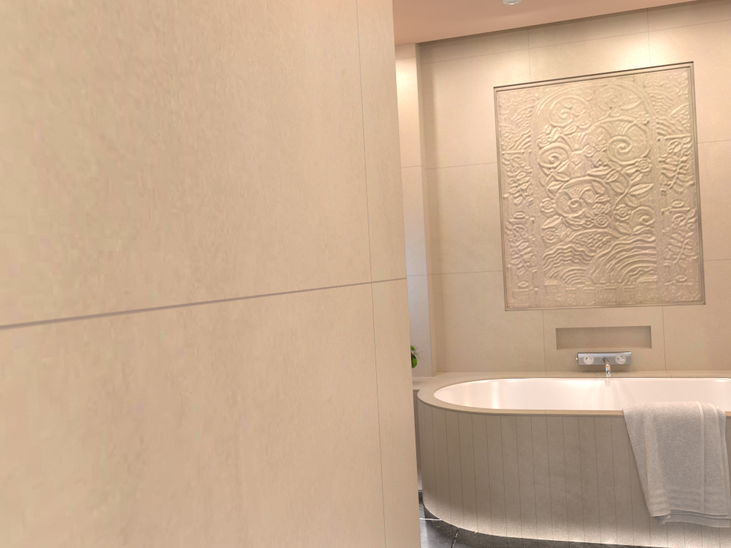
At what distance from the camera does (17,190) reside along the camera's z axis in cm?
26

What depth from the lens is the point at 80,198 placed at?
11.6 inches

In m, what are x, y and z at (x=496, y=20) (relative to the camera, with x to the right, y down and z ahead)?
(0.71, -1.37, 3.43)

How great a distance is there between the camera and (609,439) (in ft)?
8.52

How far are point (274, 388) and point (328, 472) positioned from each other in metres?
0.15

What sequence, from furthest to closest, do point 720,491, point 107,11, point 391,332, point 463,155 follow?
point 463,155 → point 720,491 → point 391,332 → point 107,11

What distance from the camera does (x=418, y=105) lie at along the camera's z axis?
371cm

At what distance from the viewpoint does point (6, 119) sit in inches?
10.1

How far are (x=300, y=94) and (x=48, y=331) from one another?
36 cm

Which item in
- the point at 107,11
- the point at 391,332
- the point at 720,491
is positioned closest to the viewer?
the point at 107,11

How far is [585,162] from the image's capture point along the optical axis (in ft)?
11.9

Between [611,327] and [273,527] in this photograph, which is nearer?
[273,527]

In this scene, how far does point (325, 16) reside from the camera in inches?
25.8

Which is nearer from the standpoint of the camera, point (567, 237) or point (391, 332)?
point (391, 332)

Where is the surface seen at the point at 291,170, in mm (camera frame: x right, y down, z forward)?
(-64, -89, 545)

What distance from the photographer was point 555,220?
3.68m

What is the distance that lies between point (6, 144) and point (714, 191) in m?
3.78

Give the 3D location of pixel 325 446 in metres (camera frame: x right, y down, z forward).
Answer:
(-0.04, 0.16, 0.59)

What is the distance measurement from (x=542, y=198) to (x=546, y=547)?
1934mm

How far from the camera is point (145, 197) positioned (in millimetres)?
343

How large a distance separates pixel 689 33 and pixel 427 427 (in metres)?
2.54

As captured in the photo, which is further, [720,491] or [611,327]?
[611,327]

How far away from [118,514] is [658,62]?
3841 millimetres
